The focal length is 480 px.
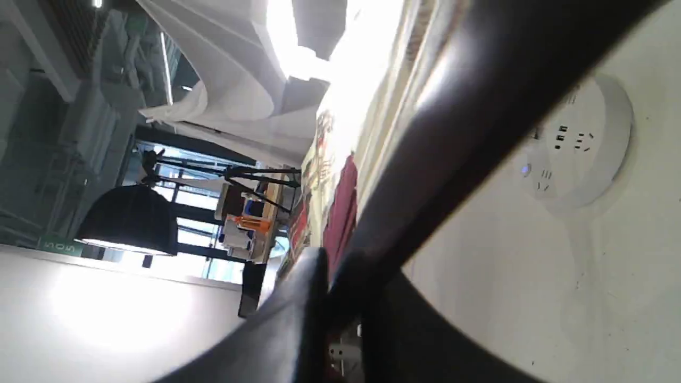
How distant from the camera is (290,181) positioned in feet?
9.604

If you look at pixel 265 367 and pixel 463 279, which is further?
pixel 463 279

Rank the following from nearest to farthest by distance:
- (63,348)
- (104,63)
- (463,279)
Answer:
(463,279) → (63,348) → (104,63)

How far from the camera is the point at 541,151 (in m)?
0.528

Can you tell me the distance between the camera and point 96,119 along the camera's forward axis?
5.434 m

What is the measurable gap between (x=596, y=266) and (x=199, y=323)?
350.3cm

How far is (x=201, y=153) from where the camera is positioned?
4627 mm

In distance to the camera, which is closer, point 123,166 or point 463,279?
point 463,279

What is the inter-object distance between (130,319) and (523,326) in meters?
3.526

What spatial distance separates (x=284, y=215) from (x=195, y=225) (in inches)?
72.25

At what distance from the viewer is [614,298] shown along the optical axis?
0.435 meters

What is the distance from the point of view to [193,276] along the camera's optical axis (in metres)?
3.750

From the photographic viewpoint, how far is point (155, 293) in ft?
11.754

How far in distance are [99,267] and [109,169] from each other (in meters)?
2.240

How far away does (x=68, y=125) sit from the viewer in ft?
16.353

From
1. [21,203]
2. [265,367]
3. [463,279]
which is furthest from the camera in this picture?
[21,203]

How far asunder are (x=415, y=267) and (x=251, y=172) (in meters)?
2.116

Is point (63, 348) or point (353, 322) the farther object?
point (63, 348)

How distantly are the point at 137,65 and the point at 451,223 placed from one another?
238.84 inches

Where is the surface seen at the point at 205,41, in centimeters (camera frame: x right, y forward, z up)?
(-61.4, 209.9, 52.4)

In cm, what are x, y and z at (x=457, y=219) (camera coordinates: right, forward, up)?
(17.4, 75.6, -9.1)

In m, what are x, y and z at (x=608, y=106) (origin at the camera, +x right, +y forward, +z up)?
(0.251, 0.464, 0.053)

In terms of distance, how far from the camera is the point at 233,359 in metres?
0.066
